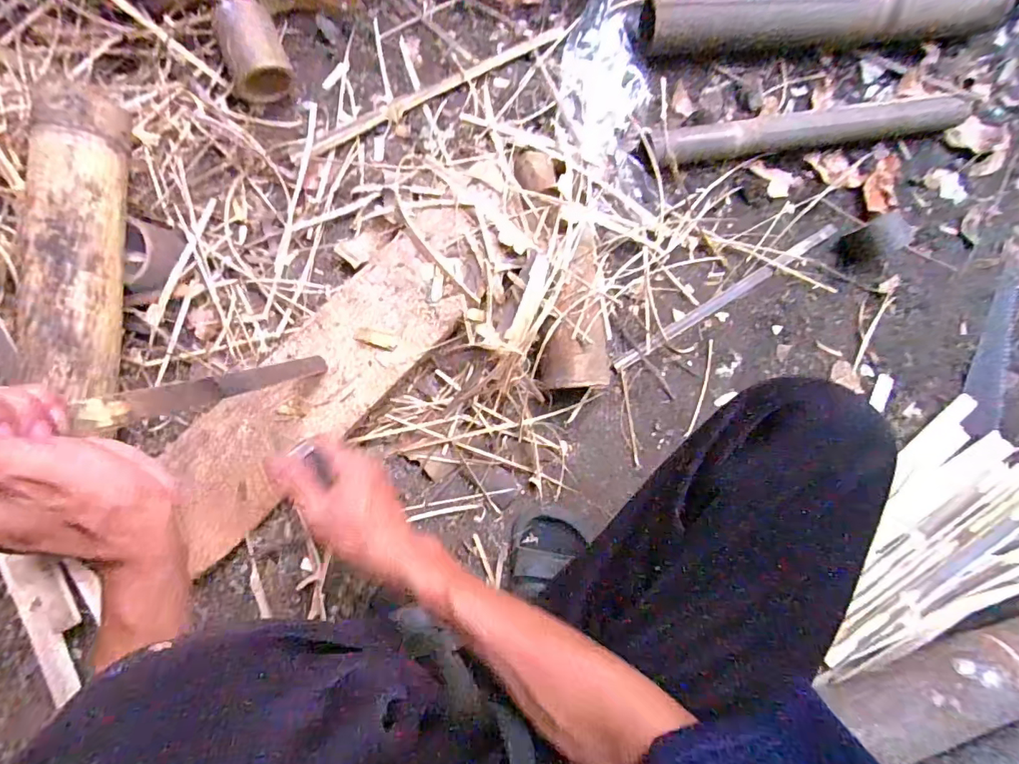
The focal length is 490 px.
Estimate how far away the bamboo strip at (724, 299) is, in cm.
67.5
